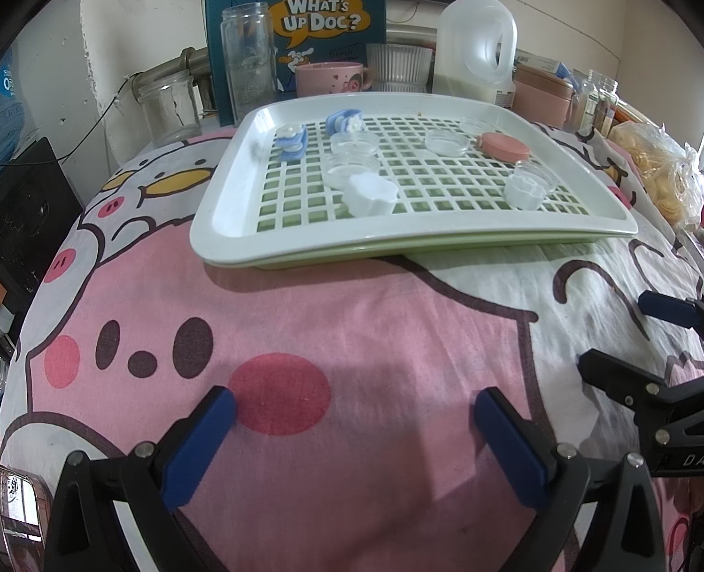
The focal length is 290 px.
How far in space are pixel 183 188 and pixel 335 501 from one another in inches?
9.90

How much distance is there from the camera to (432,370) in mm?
115

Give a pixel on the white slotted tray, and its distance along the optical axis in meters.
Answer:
(228,209), 0.151 meters

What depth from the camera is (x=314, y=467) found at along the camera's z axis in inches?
3.62

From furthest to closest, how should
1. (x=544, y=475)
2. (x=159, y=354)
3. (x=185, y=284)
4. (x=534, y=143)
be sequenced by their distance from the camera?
(x=534, y=143)
(x=185, y=284)
(x=159, y=354)
(x=544, y=475)

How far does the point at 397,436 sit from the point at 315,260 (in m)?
0.090

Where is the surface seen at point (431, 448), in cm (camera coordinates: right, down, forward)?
(3.0, 6.1, 9.4)

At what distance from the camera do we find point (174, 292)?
142mm

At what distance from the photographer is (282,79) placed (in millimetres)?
340

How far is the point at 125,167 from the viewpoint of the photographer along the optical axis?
0.273 meters

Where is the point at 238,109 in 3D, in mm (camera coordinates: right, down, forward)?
(-146, -231, 301)

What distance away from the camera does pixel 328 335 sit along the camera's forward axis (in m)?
0.127

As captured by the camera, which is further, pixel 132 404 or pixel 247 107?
pixel 247 107

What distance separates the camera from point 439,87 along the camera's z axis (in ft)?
1.105

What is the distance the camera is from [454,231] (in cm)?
12.0

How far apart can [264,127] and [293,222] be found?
17.2 centimetres

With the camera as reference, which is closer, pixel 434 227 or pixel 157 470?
pixel 157 470

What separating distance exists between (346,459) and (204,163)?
0.278m
